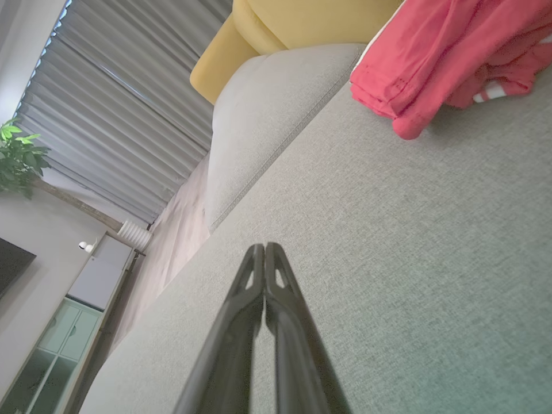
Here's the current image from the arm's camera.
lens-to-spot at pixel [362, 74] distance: 26.2 centimeters
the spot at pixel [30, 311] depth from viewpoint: 212.1 centimeters
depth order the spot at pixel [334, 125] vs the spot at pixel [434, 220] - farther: The spot at pixel [334, 125]
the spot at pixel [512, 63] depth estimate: 18.0 centimeters
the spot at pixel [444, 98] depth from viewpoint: 18.1 centimeters
